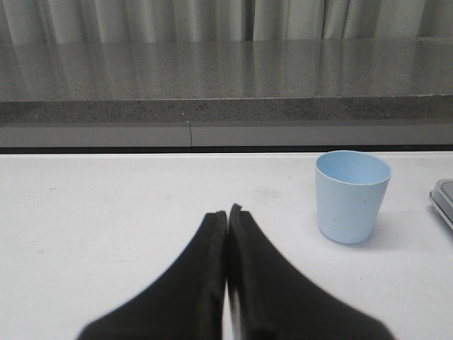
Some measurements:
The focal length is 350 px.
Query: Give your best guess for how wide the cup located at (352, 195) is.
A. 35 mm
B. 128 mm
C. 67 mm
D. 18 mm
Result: C.
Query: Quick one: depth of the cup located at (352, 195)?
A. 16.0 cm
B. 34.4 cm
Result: B.
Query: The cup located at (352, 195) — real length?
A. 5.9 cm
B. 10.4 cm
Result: B.
